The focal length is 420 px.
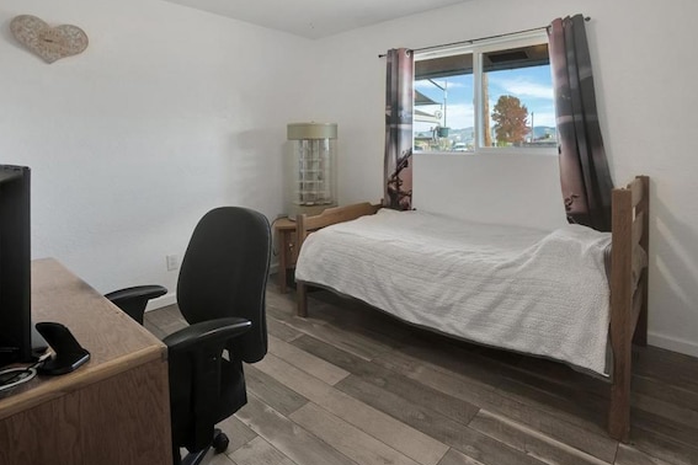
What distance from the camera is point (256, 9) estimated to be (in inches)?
126

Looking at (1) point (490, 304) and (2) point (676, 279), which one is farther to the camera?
(2) point (676, 279)

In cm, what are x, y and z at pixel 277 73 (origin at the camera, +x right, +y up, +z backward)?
(-64, 143, -380)

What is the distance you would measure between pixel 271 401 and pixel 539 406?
4.15 ft

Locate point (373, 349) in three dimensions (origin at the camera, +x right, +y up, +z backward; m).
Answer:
(0.15, -0.71, -2.52)

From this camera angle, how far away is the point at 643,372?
2.17 m

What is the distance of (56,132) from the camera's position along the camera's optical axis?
264 cm

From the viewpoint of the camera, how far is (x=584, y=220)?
2560 mm

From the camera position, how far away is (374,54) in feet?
11.8

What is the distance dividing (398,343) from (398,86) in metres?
2.01

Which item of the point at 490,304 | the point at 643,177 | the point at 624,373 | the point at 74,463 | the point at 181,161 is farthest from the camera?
the point at 181,161

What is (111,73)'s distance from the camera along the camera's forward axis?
2815 millimetres

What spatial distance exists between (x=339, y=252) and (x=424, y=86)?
1.72 metres

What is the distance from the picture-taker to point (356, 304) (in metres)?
3.29

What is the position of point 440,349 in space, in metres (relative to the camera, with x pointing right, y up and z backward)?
(0.55, -0.71, -2.51)

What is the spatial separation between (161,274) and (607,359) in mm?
2926

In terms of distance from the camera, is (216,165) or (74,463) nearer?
(74,463)

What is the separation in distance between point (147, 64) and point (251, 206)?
1323 mm

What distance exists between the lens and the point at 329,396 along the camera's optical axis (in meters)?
2.05

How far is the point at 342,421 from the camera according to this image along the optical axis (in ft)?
6.11

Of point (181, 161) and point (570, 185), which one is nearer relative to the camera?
point (570, 185)

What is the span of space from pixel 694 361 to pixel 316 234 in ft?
7.65

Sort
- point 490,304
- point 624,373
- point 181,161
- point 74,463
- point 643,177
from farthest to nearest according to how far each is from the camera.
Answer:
point 181,161 → point 643,177 → point 490,304 → point 624,373 → point 74,463
